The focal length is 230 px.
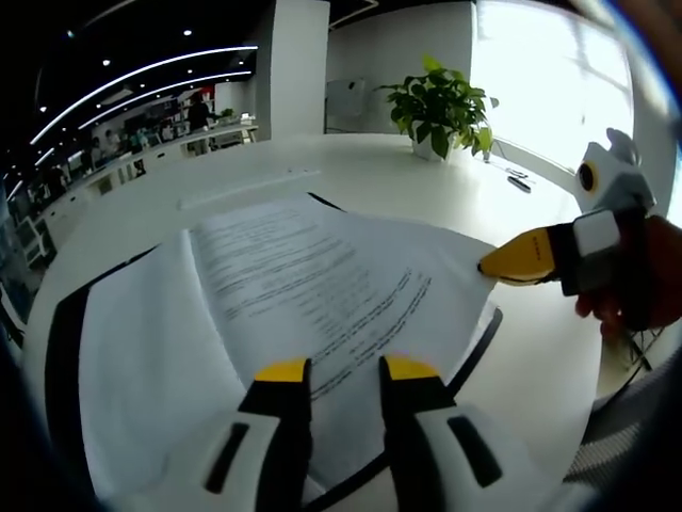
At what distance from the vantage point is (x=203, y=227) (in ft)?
0.784

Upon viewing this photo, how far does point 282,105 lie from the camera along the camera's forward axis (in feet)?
7.110

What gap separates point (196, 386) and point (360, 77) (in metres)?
3.428

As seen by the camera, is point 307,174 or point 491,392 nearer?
point 491,392

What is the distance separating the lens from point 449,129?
537 mm

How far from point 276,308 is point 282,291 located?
0.057 ft

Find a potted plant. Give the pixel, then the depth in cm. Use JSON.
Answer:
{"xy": [442, 107], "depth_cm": 50.7}

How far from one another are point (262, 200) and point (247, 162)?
30.0 cm

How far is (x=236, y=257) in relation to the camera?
199 millimetres

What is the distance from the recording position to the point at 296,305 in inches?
6.30

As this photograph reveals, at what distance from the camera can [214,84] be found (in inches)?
158.31

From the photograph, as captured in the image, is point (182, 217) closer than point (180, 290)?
No

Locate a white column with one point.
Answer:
(299,64)

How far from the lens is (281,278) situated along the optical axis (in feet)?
0.595

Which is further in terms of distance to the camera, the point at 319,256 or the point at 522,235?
the point at 319,256

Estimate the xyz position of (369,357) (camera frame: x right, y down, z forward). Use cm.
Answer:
(1.6, 6.3, 12.8)

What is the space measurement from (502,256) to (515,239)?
1.3cm

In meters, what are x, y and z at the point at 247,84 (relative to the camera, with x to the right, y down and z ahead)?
(-2.770, -4.932, 4.622)

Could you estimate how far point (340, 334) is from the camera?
14.2cm

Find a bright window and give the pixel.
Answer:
(544, 75)
